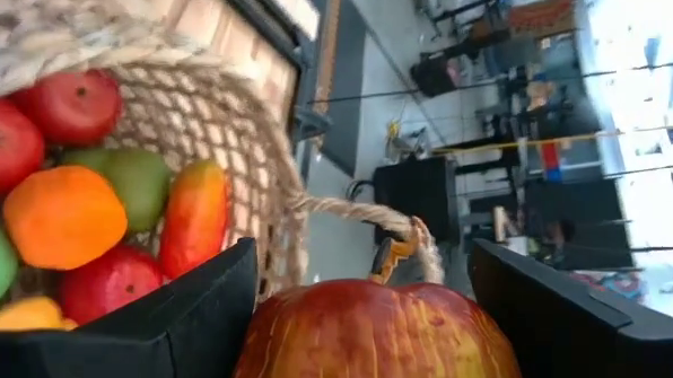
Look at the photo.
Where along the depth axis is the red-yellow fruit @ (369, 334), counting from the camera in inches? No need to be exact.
roughly 3 inches

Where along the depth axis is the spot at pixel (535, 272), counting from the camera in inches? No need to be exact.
roughly 3 inches

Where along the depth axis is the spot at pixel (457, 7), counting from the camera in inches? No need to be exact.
roughly 160 inches

